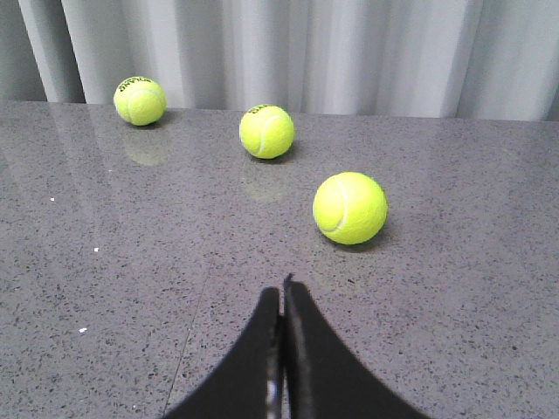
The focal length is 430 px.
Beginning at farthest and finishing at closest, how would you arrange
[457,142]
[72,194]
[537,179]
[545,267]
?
1. [457,142]
2. [537,179]
3. [72,194]
4. [545,267]

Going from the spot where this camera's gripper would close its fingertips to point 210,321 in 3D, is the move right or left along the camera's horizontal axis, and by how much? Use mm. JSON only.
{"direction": "left", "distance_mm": 53}

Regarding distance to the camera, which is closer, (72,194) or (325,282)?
(325,282)

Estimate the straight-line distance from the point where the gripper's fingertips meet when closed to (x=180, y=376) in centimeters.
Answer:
20.4

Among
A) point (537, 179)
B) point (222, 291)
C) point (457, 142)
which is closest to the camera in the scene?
point (222, 291)

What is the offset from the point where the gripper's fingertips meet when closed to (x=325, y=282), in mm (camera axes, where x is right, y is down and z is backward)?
(38, 38, -245)

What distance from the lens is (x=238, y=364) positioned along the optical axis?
0.252 feet

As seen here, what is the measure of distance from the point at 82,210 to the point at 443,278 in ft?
1.163

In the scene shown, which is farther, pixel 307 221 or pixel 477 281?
pixel 307 221

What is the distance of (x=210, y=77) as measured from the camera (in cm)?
67.5

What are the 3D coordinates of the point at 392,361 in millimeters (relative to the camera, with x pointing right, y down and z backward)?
(80, 113, -300)

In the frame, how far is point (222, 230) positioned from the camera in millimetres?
419

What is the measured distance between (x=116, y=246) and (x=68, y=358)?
0.389 feet

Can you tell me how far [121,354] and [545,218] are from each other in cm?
41.6

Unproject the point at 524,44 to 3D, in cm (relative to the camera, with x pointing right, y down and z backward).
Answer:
(34.9, -21.7, -61.0)

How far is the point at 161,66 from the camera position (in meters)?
0.656

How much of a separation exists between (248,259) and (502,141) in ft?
1.370

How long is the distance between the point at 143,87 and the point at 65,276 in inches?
12.06

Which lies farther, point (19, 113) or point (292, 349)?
point (19, 113)

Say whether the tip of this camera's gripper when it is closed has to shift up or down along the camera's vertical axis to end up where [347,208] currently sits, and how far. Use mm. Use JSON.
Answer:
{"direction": "up", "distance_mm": 24}

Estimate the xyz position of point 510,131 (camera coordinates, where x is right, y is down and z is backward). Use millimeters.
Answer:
(336, -98, -624)

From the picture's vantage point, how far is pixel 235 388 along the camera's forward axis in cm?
7.0

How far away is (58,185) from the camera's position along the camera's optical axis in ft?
1.595

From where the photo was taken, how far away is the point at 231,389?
69 mm

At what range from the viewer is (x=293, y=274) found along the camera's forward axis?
0.369m

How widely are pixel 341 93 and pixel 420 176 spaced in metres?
0.213

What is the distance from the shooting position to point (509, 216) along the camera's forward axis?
44.6 centimetres
